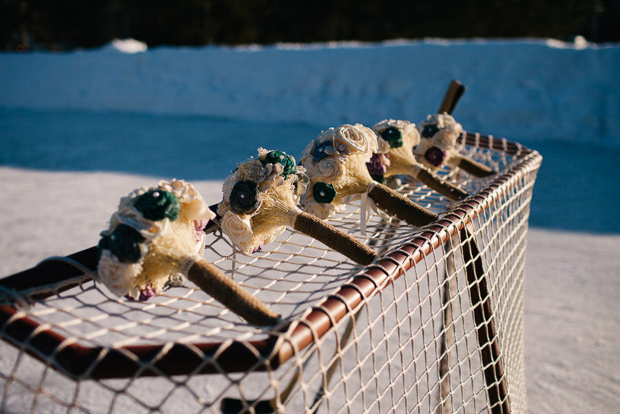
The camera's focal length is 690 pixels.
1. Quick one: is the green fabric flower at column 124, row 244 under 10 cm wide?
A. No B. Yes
B
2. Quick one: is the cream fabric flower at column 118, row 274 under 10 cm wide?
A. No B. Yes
B
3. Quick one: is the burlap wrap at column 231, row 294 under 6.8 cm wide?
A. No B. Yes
B
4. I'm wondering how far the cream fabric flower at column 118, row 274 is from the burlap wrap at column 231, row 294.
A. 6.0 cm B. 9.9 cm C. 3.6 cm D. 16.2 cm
D
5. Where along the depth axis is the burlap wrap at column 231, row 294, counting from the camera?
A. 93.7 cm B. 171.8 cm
A
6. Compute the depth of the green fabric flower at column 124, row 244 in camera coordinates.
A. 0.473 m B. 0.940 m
B
